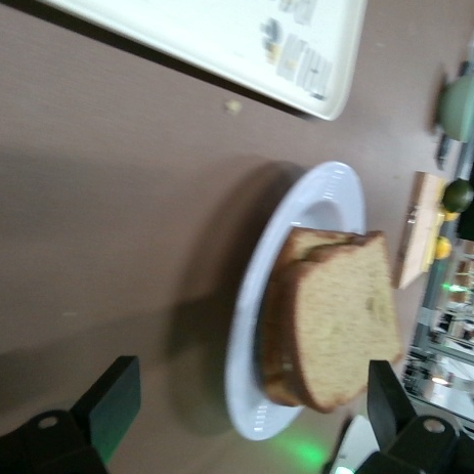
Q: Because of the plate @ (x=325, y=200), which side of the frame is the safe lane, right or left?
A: left
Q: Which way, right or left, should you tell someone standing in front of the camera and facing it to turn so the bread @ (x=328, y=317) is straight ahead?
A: left
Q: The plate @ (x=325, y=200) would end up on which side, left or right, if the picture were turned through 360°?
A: right
